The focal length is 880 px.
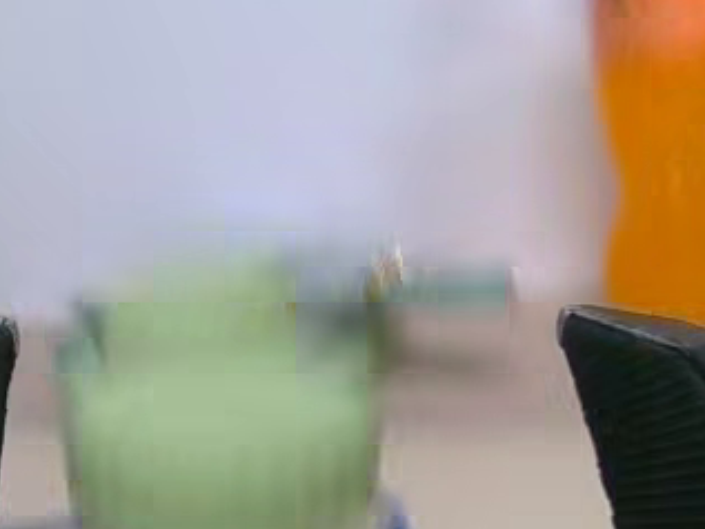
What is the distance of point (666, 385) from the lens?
85 mm

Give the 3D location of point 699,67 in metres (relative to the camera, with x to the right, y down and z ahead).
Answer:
(0.144, -0.082, 0.405)

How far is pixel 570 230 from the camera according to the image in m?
0.511

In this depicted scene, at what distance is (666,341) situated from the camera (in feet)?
0.285

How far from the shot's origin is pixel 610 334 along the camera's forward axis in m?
0.097

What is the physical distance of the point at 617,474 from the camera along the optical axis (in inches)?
3.74

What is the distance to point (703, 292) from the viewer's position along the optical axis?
434 millimetres

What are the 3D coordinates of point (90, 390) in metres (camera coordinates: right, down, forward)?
(-0.023, 0.011, 0.075)

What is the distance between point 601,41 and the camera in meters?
0.415

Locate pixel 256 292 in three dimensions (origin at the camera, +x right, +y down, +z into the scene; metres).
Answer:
(-0.016, 0.005, 0.150)

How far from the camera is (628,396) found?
93mm

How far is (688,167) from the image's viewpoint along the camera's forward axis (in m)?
0.422

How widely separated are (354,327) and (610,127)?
14.6cm
